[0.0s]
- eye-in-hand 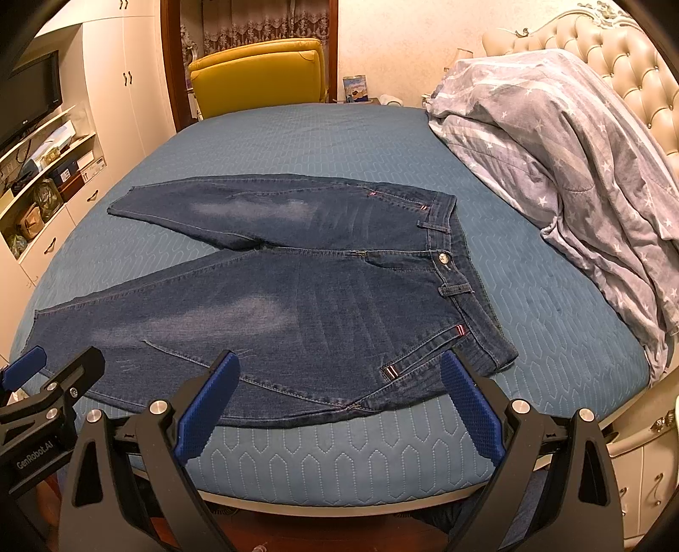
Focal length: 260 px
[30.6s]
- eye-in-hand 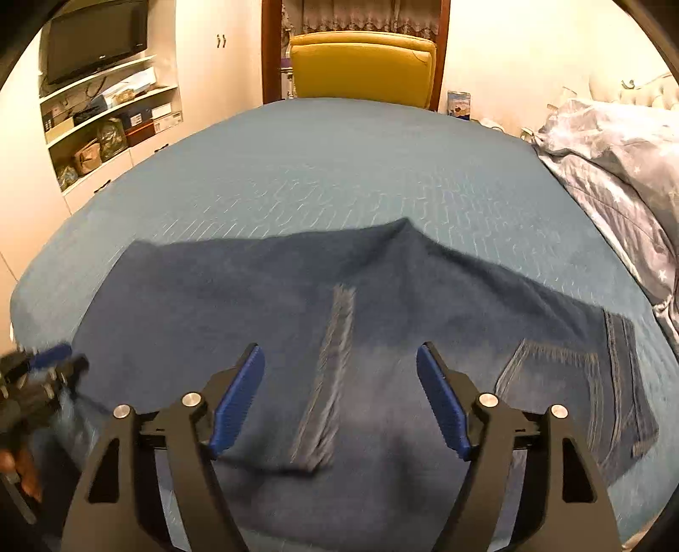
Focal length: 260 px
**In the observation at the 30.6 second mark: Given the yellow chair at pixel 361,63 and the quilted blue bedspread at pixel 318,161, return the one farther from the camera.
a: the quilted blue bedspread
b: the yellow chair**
b

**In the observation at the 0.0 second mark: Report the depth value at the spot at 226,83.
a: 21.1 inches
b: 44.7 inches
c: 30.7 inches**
b

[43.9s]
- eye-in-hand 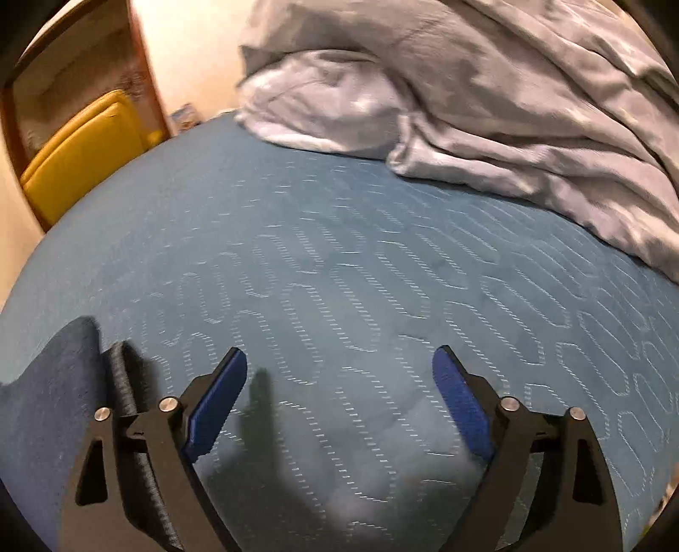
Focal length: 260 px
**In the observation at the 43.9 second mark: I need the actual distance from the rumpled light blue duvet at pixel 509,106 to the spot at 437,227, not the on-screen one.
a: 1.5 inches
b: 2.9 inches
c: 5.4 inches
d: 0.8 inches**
c

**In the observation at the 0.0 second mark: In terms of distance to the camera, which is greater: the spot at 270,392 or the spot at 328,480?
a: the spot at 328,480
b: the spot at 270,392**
b

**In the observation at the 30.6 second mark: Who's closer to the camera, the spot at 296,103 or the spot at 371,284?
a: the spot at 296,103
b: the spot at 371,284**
b

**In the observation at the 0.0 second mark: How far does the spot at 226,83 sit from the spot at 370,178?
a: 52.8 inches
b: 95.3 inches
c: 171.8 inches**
a

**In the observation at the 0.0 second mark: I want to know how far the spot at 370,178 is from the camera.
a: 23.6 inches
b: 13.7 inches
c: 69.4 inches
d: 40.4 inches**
a

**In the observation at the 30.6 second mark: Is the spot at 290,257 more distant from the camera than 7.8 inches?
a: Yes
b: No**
a

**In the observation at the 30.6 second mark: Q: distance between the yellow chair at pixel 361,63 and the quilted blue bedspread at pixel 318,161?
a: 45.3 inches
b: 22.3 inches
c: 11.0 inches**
a

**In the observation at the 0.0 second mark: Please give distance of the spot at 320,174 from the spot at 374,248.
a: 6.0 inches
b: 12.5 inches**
b

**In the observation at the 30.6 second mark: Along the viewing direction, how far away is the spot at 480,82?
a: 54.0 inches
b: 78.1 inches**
a

